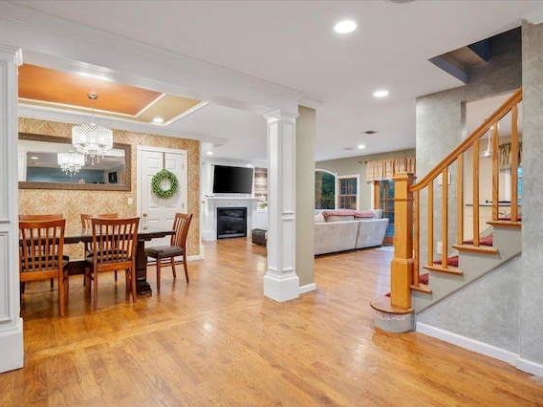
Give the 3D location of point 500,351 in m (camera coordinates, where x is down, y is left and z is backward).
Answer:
(1.03, -1.60, -2.26)

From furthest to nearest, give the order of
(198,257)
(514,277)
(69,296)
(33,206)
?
(198,257) > (33,206) > (69,296) > (514,277)

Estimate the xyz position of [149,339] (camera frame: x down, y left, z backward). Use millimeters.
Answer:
(1100, 986, -2539)

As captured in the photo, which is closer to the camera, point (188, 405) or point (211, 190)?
point (188, 405)

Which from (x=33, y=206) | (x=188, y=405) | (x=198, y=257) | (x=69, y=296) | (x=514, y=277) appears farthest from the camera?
(x=198, y=257)

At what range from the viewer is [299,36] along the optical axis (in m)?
2.40

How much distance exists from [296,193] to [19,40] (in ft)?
9.18

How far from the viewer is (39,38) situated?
6.99ft

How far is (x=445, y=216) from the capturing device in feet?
8.50

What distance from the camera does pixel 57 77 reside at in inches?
131

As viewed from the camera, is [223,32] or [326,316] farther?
[326,316]

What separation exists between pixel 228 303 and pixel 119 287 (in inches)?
63.8

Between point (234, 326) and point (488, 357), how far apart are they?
1938 millimetres

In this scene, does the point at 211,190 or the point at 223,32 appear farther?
the point at 211,190

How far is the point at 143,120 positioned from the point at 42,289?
111 inches

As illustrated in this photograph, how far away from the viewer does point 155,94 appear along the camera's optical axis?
3.88 meters

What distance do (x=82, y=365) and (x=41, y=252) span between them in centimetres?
133

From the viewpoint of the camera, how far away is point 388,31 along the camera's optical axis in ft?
7.65

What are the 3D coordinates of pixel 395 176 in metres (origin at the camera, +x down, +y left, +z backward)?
(-0.24, -1.10, -2.85)

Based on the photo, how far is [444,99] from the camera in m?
3.60

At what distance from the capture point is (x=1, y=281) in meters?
2.01

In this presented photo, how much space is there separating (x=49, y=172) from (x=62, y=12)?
3.28m

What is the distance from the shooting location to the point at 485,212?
16.4 feet
